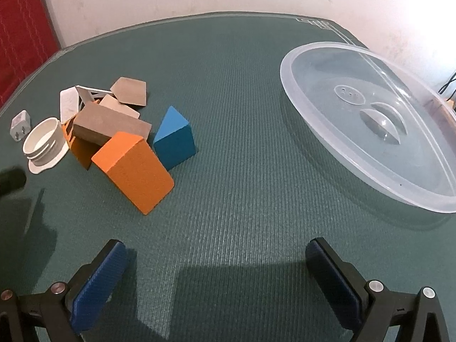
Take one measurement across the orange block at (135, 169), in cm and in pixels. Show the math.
True size ≈ 2.8 cm
Edge pixels: (117, 187), (153, 152)
Apparent size = √((153 − 117)² + (187 − 152)²) = 50 px
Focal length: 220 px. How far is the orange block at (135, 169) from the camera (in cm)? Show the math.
Distance = focal length × true size ÷ apparent size = 220 × 2.8 ÷ 50 = 12.3 cm
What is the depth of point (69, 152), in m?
0.173
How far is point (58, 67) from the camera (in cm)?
34.0
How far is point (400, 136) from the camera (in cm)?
15.3
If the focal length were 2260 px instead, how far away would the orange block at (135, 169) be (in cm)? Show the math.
Distance = focal length × true size ÷ apparent size = 2260 × 2.8 ÷ 50 = 126.6 cm
